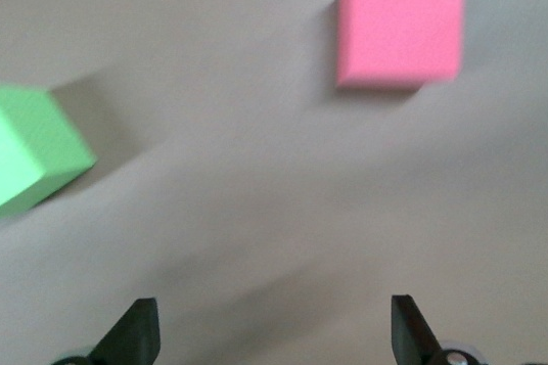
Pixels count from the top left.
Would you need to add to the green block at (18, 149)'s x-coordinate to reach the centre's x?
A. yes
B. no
A. yes
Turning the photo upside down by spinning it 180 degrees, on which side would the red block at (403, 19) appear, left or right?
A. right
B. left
B. left
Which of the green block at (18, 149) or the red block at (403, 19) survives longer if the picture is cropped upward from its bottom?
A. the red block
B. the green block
A. the red block
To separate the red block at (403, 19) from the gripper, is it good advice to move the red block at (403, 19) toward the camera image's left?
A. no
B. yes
A. no
